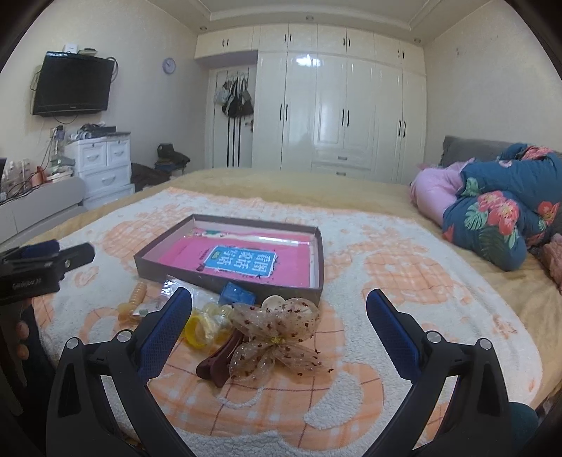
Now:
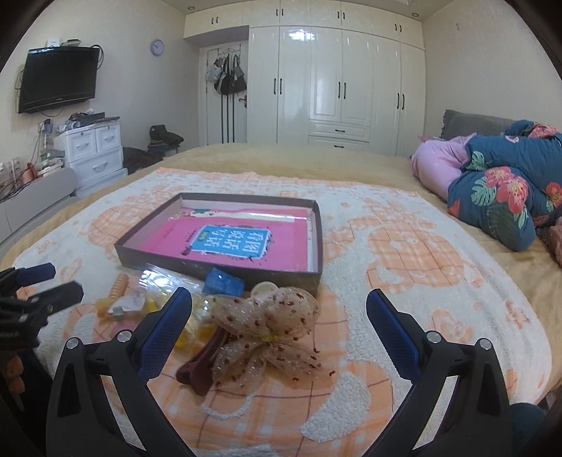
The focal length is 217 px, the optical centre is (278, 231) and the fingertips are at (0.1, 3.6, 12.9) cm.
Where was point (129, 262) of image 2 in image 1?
[144, 273]
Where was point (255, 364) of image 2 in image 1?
[266, 361]
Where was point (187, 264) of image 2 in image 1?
[203, 278]
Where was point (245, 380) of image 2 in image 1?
[257, 374]
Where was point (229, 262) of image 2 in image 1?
[240, 278]
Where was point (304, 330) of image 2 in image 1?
[307, 334]
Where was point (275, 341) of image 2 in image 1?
[283, 343]
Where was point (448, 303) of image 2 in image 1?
[436, 318]
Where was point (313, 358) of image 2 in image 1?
[315, 357]
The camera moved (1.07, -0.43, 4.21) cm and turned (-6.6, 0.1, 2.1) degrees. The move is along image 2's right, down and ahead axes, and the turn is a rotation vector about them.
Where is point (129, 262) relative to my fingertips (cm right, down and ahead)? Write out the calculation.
In image 1: (144, 273)
Lens distortion: too large to triangulate
Depth ≈ 26.3 cm
Right of the camera ≈ -22.3 cm
Down from the camera ≈ 4.6 cm
Offset = (right, down, depth) - fingertips = (-22.3, 4.6, 26.3) - (0.1, 3.6, 12.9) = (-22.4, 1.0, 13.4) cm
Is that point where the fingertips would close? no
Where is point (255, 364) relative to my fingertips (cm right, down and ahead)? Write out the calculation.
In image 1: (266, 361)
Lens distortion: large, but it mostly cancels out here
Without the rotation = (266, 361) rotated by (6.6, -0.1, -2.1) degrees = (270, 329)
Parallax in y = 329 - 364 = -35 px
Pixels from centre = 329 - 231 = 98 px
Depth = (focal length * move down - pixels from centre * move ahead) / parallax = (217 * (-0.43) - 98 * 4.21) / (-35) = (-93.31 - 412.58) / (-35) = -505.89 / (-35) = 14.5 cm
Right of the camera ≈ -1.9 cm
Down from the camera ≈ 10.4 cm
Offset = (right, down, depth) - fingertips = (-1.9, 10.4, 14.5) - (0.1, 3.6, 12.9) = (-2.0, 6.8, 1.6) cm
Is that point where the fingertips would close? no
